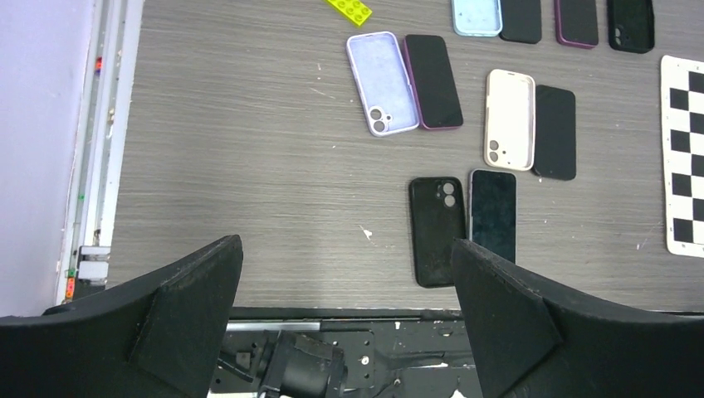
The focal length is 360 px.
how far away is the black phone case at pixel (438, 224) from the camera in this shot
0.502m
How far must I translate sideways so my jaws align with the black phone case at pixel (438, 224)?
0.125m right
